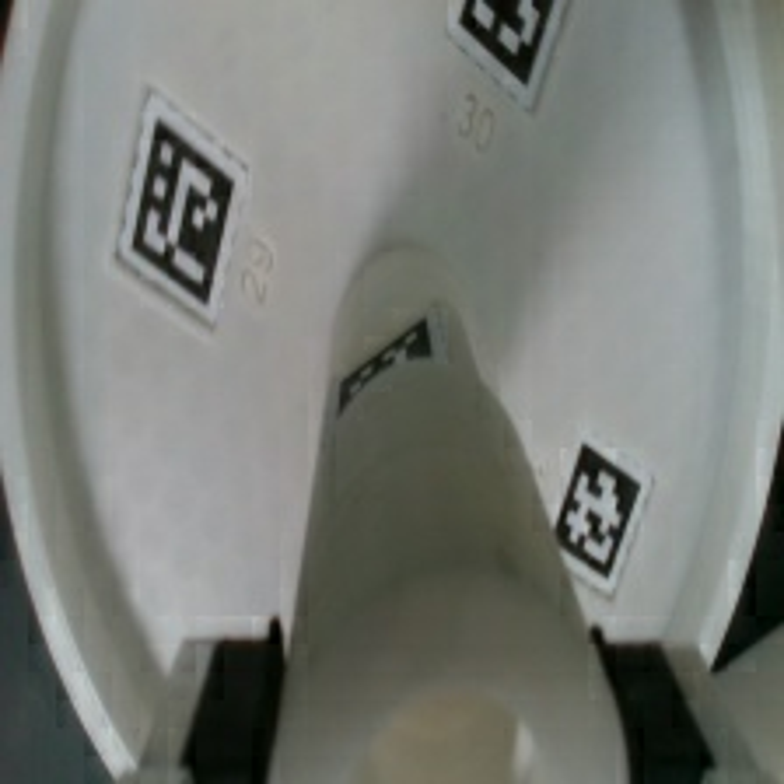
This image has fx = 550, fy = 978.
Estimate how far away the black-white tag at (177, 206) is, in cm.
13.6
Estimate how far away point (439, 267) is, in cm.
14.7
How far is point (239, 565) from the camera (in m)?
0.162
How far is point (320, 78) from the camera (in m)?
0.139
